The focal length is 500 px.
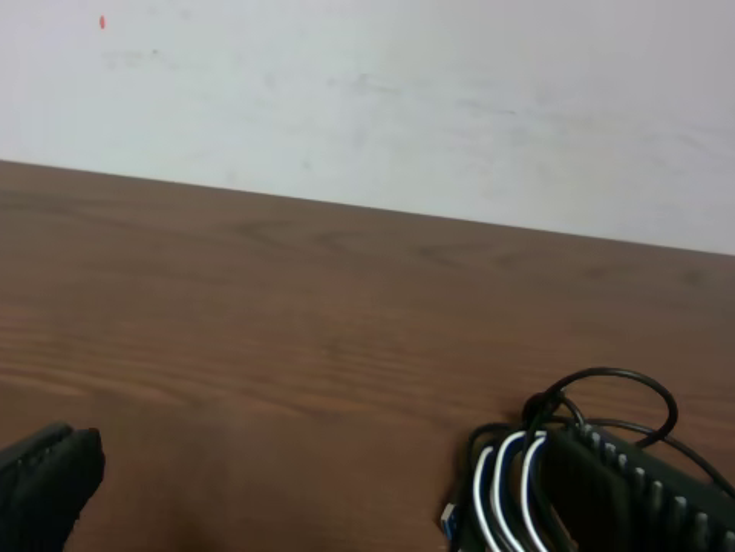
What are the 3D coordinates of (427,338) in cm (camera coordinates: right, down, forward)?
(4.8, 5.1, 41.5)

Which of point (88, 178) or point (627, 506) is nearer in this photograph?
point (627, 506)

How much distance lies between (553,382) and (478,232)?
261 mm

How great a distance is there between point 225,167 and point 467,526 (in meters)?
0.456

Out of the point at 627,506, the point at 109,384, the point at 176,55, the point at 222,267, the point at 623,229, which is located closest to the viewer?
the point at 627,506

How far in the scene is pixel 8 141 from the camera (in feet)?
1.742

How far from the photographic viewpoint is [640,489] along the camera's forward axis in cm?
7.6

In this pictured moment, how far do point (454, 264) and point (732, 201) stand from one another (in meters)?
0.404

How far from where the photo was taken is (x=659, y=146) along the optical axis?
618 millimetres

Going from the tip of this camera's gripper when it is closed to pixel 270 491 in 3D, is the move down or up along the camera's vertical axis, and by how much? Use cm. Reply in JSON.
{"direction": "down", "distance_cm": 8.3}

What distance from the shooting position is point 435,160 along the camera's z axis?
1.955 feet

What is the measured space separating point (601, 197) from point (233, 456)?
21.84 inches

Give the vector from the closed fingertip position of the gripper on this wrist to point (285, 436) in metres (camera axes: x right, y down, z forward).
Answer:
(-0.041, 0.064, 0.206)

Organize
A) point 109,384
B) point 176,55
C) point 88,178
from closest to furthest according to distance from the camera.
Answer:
point 109,384
point 176,55
point 88,178

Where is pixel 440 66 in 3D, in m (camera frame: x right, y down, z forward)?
(0.077, -0.226, 0.544)

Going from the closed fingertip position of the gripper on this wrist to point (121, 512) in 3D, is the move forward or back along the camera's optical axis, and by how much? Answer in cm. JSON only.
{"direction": "forward", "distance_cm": 14.3}

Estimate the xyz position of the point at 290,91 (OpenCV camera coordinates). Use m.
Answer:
(-0.085, -0.202, 0.538)

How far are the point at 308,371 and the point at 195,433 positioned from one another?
9.2 centimetres

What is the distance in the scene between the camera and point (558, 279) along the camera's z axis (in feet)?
1.804

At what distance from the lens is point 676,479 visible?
0.243 feet

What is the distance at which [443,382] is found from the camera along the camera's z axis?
1.220ft

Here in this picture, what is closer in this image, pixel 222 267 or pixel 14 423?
pixel 14 423

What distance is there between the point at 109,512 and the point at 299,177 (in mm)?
425

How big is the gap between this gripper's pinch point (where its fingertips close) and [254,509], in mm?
190

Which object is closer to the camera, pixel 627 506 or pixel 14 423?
pixel 627 506

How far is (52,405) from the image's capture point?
282 millimetres

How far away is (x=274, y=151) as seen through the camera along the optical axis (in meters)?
0.569
